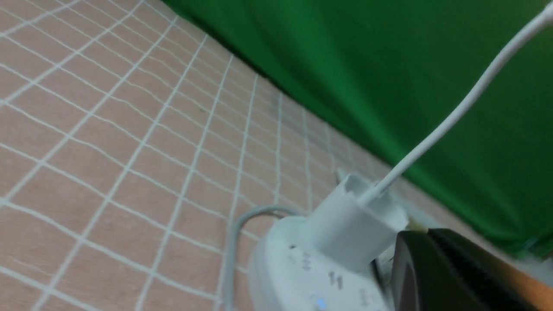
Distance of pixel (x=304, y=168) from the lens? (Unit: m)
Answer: 0.533 m
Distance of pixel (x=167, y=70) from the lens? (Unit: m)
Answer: 0.503 m
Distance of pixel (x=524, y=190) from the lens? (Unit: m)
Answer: 0.726 m
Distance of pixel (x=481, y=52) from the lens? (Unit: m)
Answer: 0.619 m
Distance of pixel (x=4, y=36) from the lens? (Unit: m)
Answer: 0.363 m
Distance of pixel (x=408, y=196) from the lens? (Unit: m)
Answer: 0.716 m
